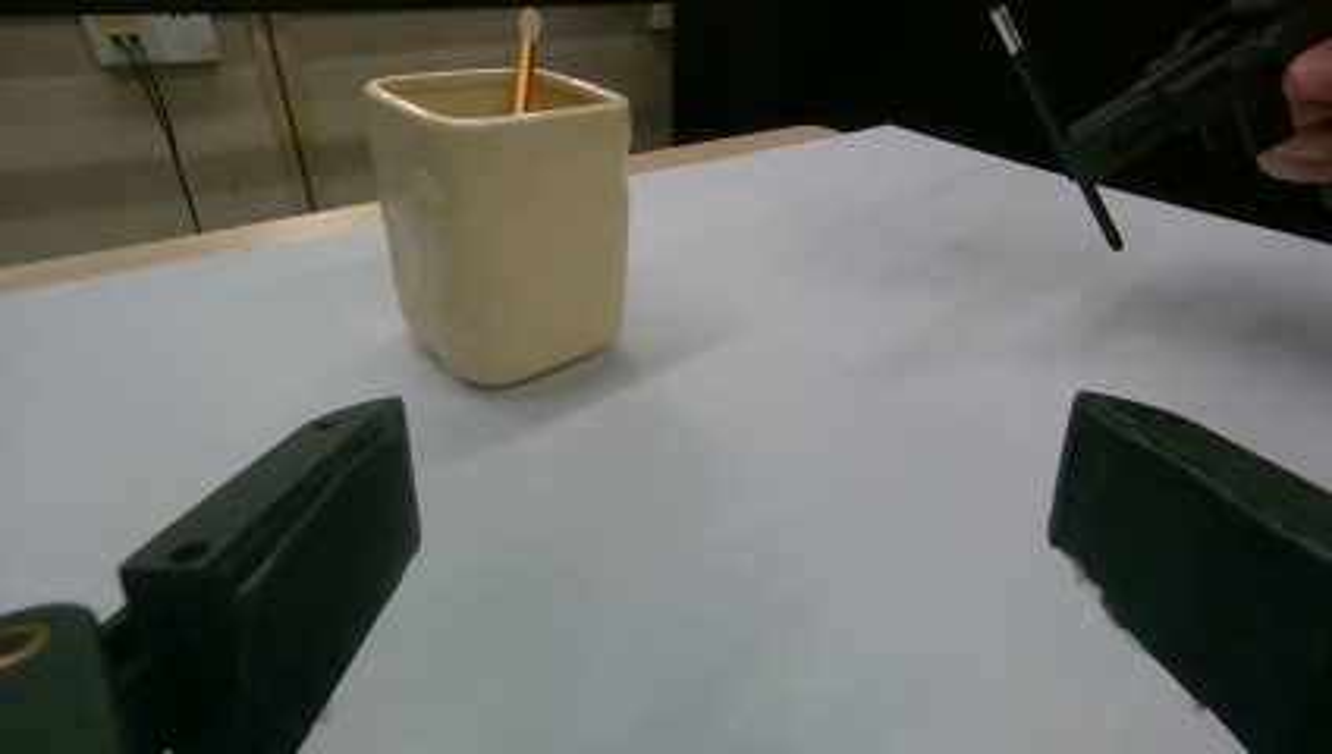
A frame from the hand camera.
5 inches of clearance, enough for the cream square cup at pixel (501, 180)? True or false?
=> true
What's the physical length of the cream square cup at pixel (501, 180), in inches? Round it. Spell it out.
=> five inches
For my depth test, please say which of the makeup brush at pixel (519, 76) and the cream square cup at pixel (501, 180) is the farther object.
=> the makeup brush
